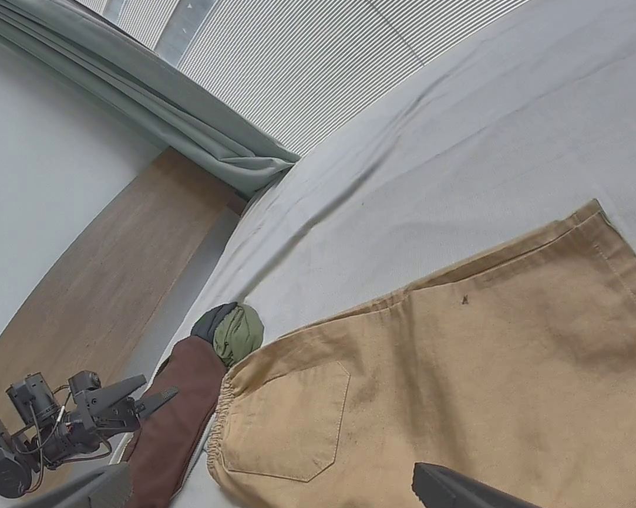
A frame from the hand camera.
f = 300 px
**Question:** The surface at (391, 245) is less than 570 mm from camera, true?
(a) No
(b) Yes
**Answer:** b

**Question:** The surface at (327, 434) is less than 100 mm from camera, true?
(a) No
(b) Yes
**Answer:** a

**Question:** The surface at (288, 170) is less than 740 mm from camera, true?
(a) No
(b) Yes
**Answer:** a

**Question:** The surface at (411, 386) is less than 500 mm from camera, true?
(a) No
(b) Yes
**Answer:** b

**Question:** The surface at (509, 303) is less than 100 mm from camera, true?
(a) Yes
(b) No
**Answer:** b

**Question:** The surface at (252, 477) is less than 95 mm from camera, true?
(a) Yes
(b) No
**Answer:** b

